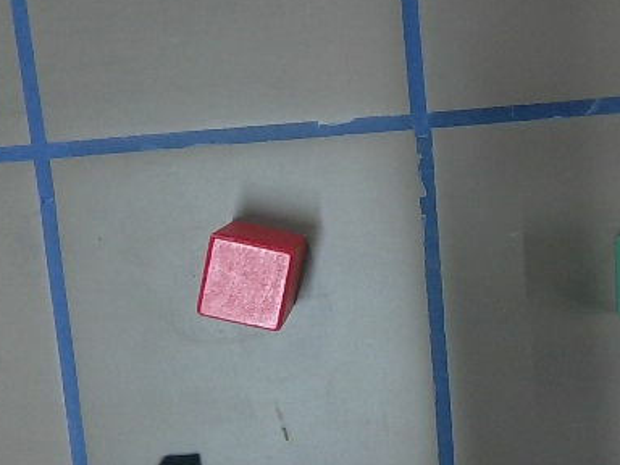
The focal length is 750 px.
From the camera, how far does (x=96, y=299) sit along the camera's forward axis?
1.625 feet

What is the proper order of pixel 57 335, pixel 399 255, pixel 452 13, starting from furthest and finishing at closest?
pixel 57 335, pixel 399 255, pixel 452 13

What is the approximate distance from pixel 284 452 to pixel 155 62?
26.2 cm

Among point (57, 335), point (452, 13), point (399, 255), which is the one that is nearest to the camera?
point (452, 13)

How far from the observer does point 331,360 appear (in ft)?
1.585

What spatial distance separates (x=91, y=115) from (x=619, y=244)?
13.16 inches

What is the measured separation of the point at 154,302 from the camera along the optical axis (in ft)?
1.611

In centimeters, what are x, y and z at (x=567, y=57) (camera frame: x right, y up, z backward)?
(15.3, 10.4, -43.2)

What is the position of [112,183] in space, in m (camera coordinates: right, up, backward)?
(-0.124, 0.031, -0.481)

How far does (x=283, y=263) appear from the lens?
1.391 ft

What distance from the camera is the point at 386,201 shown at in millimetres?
461

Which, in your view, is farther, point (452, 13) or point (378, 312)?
point (378, 312)

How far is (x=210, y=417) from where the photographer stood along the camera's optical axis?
1.639ft

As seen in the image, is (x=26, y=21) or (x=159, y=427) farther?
(x=159, y=427)

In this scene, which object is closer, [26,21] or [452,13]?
[452,13]

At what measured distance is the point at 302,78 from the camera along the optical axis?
1.491 feet

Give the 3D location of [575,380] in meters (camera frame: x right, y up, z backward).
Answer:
(0.167, -0.093, -0.465)

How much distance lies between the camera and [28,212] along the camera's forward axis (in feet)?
1.609

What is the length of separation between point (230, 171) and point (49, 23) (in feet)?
0.468

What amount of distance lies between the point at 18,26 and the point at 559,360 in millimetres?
395

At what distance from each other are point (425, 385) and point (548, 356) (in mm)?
79

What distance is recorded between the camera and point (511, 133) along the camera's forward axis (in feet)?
1.457

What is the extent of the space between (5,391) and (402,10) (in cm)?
35.5
